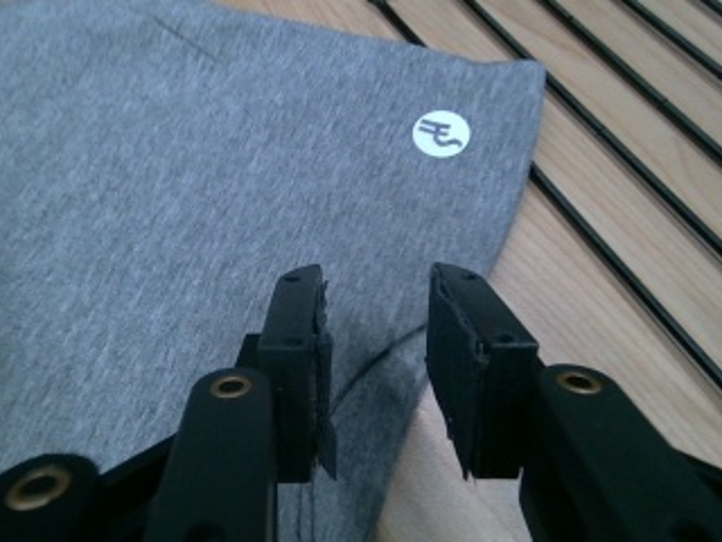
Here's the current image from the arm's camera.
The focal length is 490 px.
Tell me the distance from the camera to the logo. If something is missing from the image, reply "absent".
Approximately 15.7 cm.
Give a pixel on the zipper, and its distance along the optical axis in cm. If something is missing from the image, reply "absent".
absent
